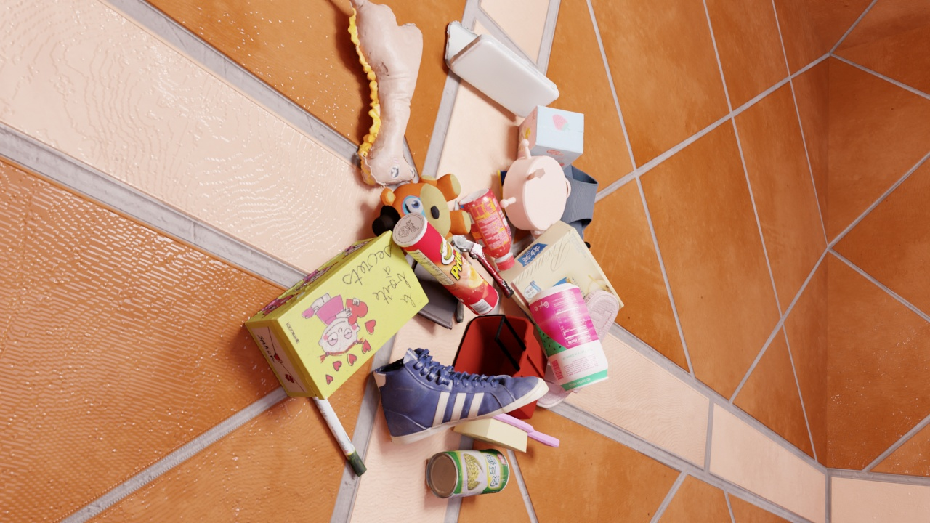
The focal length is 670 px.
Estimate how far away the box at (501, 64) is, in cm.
115.7
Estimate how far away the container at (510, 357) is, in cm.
103.6
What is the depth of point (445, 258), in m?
0.94
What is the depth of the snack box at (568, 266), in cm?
119.1
